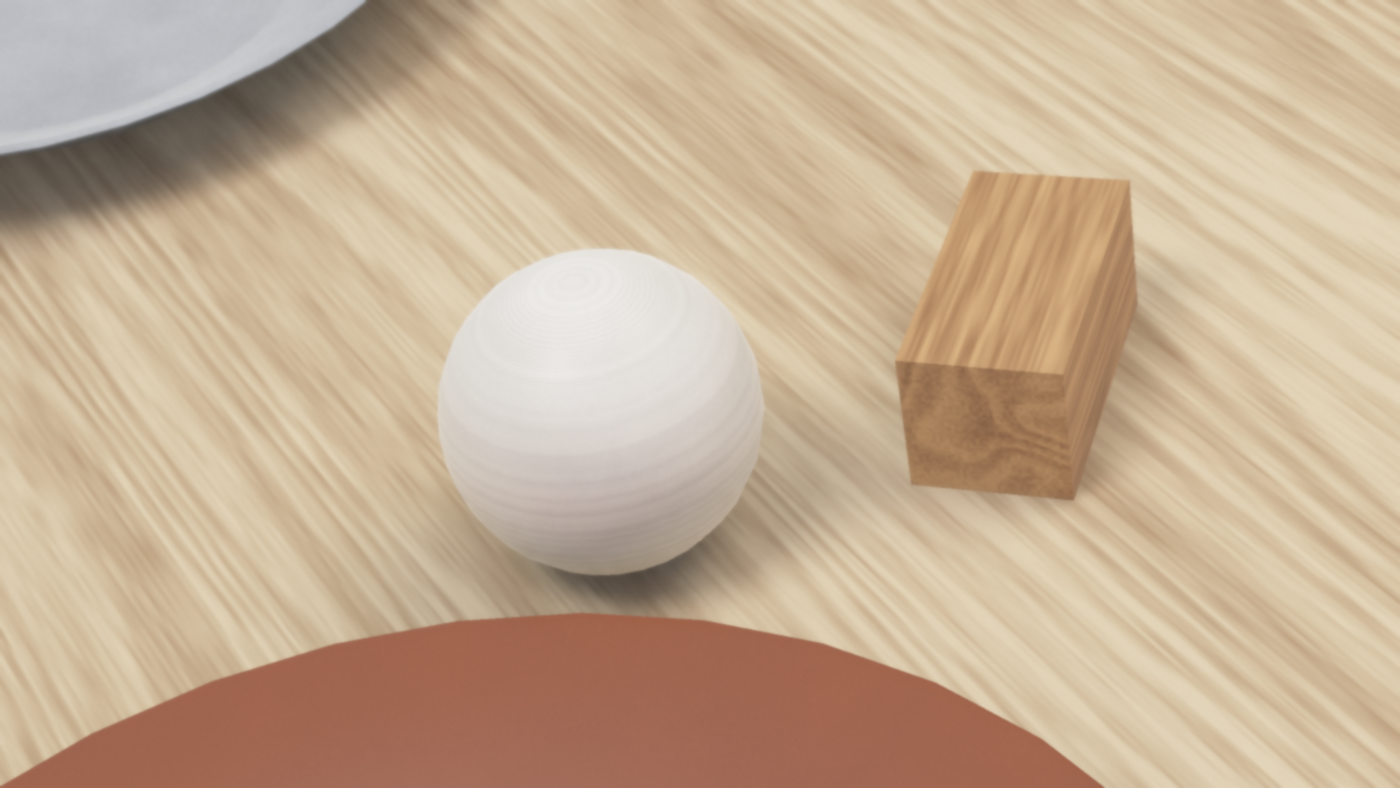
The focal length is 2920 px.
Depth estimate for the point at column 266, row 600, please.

~20.3 inches

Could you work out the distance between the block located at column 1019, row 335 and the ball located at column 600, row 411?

~3.0 inches

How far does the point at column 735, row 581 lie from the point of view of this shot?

~19.8 inches

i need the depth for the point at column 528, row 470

~18.7 inches

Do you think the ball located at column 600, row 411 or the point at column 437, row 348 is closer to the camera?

The ball located at column 600, row 411

